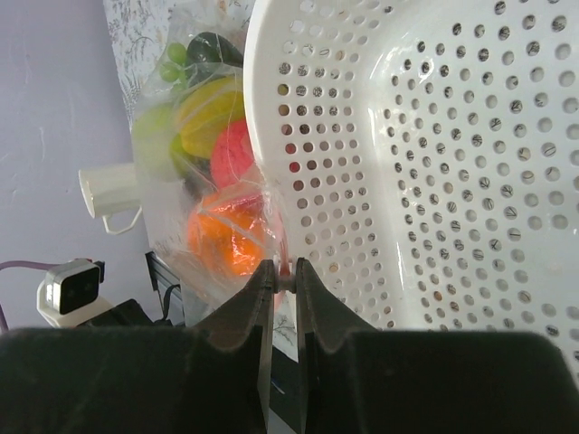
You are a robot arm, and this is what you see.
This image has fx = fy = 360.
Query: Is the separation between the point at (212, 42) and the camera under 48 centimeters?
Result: Yes
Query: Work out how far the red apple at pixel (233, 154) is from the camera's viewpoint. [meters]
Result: 0.254 meters
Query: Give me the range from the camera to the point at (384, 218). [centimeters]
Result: 25.1 centimeters
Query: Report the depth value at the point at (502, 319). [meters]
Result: 0.207 meters
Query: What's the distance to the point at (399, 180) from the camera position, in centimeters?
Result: 23.9 centimeters
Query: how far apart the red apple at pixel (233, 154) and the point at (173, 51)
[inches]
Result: 5.6 inches
